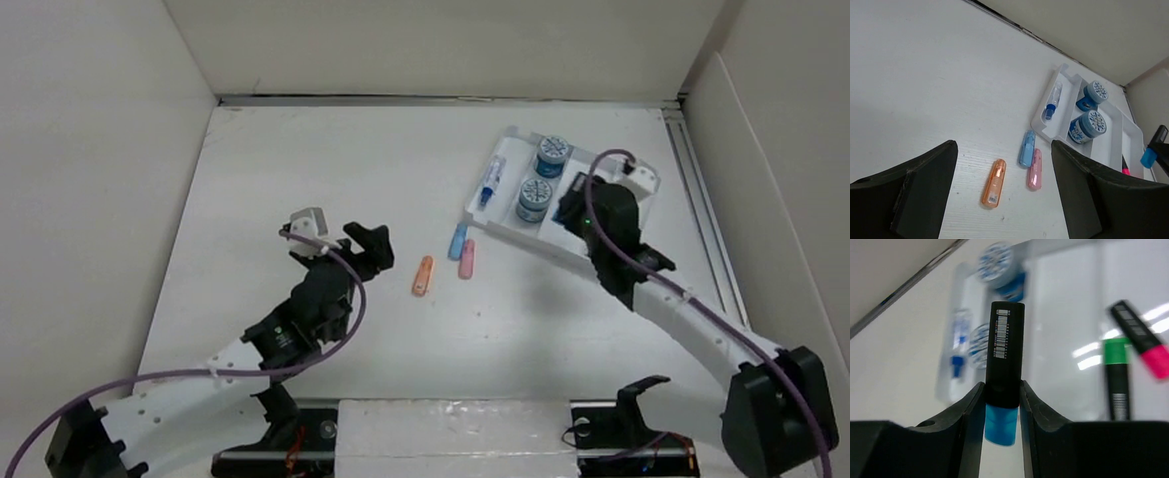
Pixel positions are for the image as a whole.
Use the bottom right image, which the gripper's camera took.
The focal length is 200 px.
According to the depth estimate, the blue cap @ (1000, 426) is 13.2 cm from the camera.
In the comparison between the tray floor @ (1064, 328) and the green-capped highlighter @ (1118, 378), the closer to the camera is the green-capped highlighter.
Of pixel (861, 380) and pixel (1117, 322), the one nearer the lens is pixel (1117, 322).
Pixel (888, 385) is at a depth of 46.2 cm.
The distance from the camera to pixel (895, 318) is 50.9 cm.
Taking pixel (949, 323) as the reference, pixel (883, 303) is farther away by 20.5 cm.
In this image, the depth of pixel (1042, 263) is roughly 32.1 cm.
